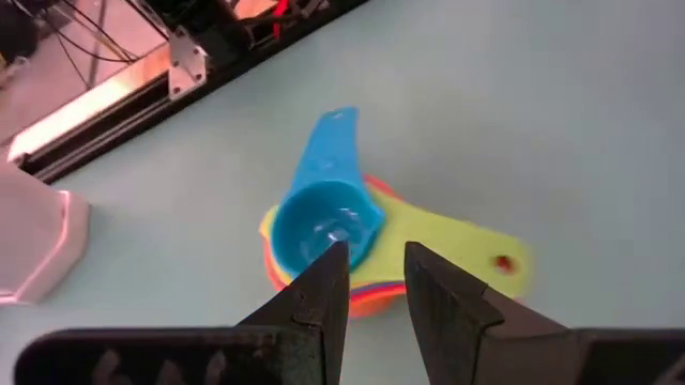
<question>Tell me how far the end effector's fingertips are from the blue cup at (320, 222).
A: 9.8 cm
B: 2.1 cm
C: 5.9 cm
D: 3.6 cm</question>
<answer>A</answer>
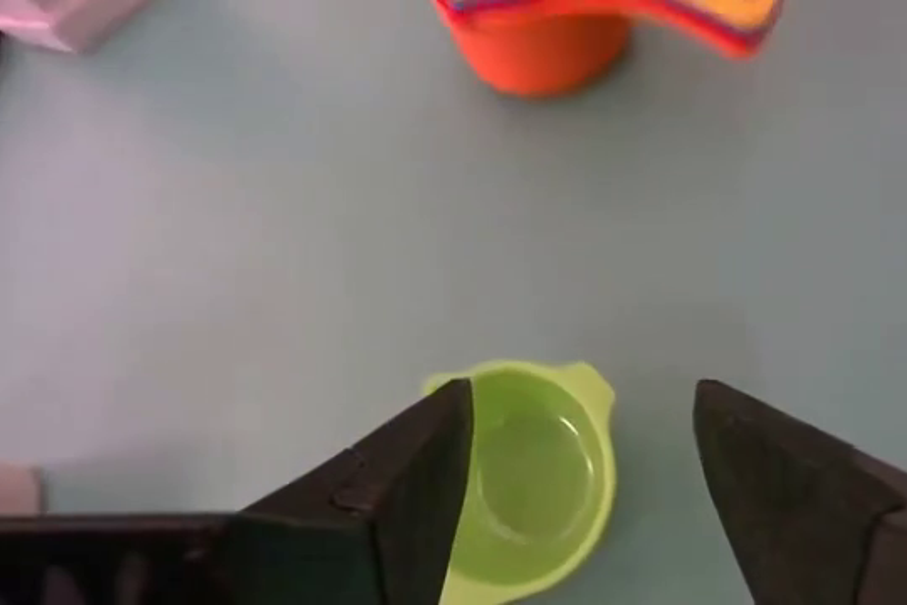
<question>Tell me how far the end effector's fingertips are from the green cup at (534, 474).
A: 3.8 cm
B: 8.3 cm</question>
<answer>B</answer>
